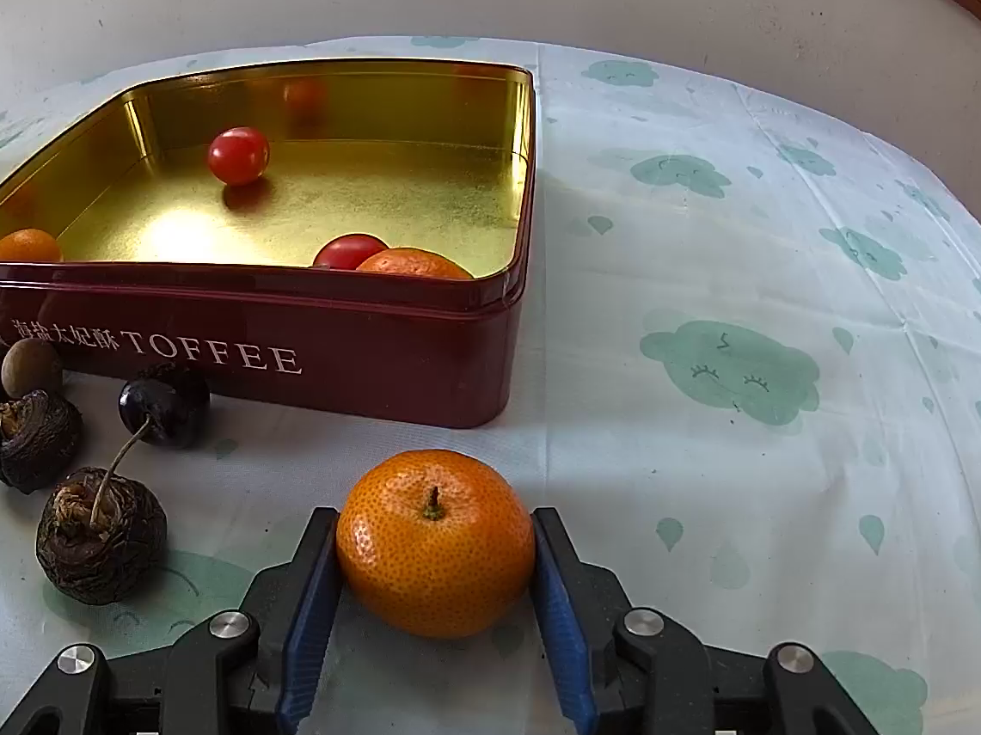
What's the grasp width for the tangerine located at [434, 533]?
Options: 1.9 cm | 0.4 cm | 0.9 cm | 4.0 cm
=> 4.0 cm
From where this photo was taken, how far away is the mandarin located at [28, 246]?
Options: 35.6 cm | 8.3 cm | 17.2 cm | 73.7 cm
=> 17.2 cm
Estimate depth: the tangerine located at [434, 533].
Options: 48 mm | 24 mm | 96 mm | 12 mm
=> 96 mm
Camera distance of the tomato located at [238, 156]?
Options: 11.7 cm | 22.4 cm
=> 22.4 cm
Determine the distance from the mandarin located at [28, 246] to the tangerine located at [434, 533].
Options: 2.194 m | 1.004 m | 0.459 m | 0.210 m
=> 0.210 m
